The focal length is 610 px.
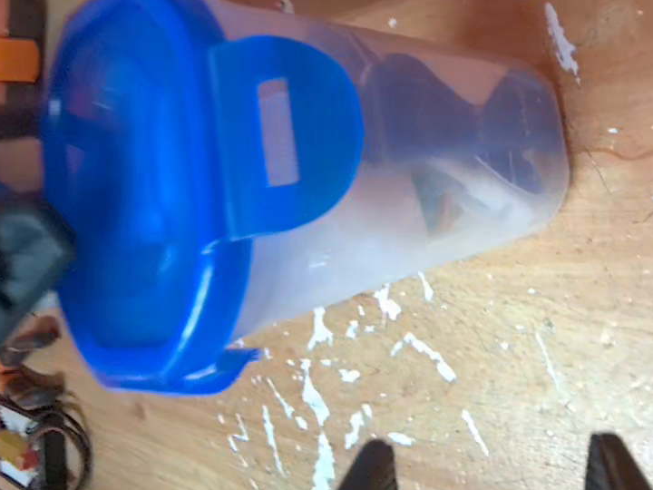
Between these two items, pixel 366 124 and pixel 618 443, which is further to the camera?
pixel 366 124

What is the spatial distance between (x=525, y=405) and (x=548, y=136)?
104 millimetres

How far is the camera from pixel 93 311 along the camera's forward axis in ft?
0.51

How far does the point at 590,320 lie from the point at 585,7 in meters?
0.11

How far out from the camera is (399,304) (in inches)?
11.69

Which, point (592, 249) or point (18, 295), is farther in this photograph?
point (592, 249)

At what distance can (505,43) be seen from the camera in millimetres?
229

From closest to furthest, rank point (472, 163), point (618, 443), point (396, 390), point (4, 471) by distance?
point (618, 443), point (472, 163), point (396, 390), point (4, 471)

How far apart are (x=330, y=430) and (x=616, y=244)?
19.3 cm

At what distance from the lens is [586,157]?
208mm

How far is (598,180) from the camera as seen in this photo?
205 millimetres

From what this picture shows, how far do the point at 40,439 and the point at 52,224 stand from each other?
0.54m

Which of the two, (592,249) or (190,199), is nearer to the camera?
(190,199)

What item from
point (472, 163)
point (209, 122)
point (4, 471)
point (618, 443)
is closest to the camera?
point (618, 443)

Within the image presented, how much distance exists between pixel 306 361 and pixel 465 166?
8.16 inches

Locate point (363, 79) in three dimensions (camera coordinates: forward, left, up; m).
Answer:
(0.146, -0.009, 0.037)

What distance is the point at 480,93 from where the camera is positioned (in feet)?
0.59

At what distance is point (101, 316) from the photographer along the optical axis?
5.97 inches

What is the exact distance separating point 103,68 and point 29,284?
0.144 ft

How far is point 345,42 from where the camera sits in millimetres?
149

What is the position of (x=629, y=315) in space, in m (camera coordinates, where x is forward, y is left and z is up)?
(0.204, -0.107, -0.025)

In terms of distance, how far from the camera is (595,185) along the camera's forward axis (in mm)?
207

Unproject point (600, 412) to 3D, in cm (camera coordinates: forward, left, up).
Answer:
(21.9, -10.0, -5.8)
